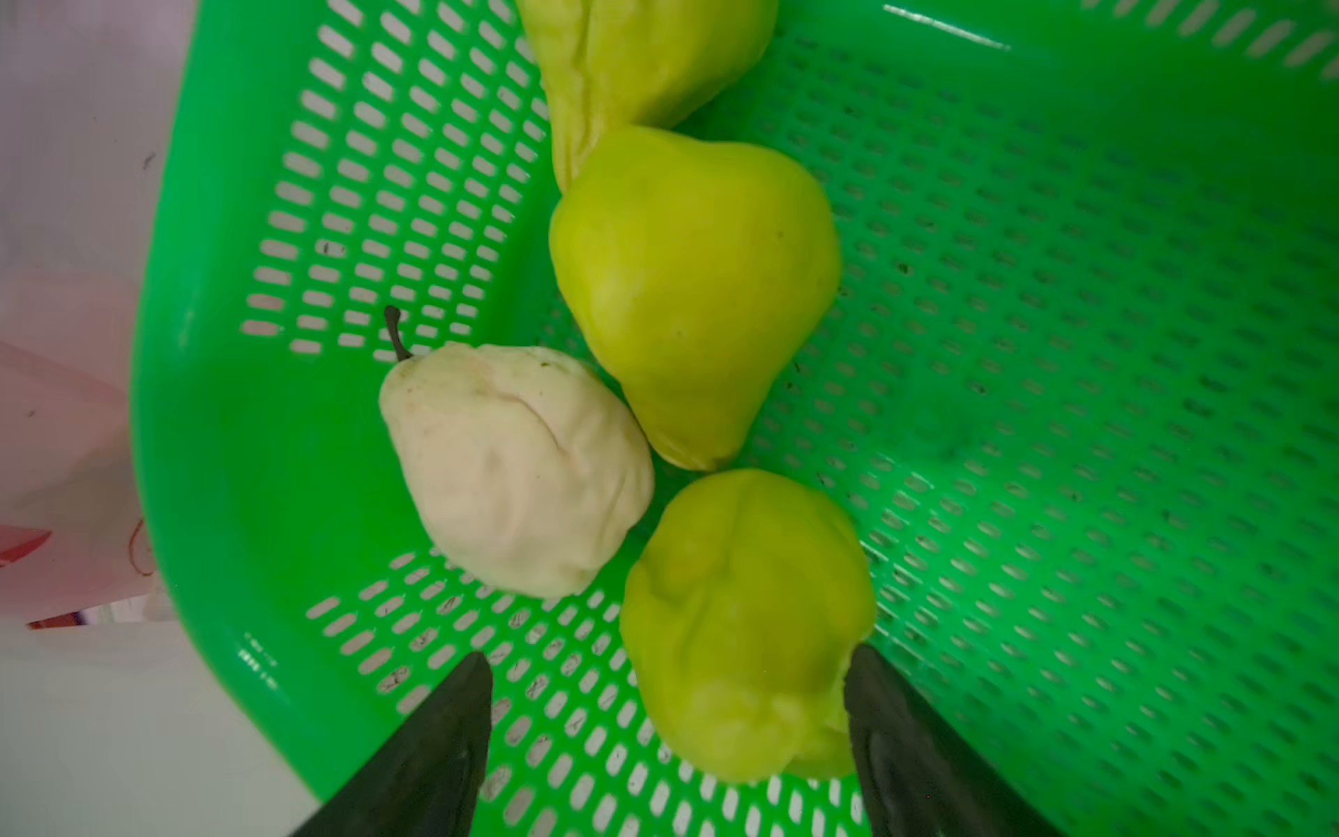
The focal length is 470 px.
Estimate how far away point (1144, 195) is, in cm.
12.7
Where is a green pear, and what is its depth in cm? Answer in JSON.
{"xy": [745, 623], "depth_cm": 10.6}
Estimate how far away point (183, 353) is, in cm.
12.2
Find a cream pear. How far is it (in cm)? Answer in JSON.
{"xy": [515, 471], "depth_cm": 12.3}
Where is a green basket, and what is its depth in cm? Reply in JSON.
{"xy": [217, 436], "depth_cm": 12.9}
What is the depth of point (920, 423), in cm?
14.7
